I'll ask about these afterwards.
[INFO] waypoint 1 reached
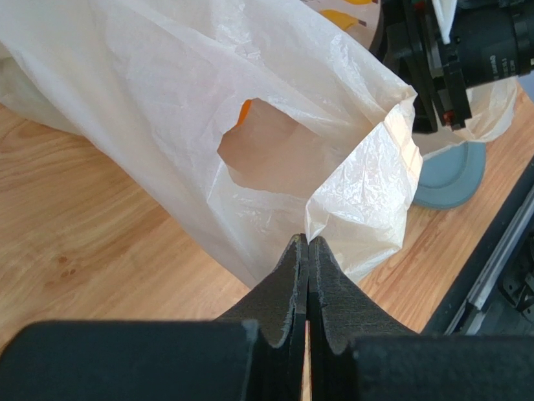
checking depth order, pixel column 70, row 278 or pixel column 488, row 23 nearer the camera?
pixel column 488, row 23

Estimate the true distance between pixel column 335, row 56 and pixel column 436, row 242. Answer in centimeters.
37.6

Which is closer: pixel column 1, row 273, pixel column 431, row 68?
pixel column 431, row 68

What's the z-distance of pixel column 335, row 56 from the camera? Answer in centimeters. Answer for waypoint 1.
17.1

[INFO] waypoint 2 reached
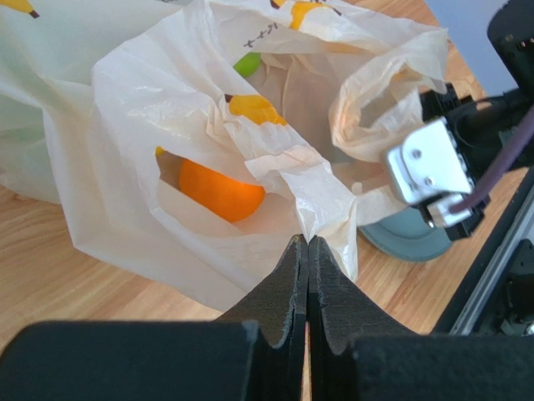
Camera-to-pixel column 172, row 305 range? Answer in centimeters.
37.0

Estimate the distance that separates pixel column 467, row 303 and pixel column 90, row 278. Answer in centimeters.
44.8

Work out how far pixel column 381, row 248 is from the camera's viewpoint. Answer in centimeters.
46.1

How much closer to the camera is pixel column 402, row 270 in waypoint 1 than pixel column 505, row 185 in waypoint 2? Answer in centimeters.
17.8

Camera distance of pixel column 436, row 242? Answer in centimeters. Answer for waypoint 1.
48.5

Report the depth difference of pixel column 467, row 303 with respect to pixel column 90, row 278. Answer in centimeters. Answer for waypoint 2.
18.1

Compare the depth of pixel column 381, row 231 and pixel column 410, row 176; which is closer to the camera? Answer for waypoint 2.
pixel column 410, row 176

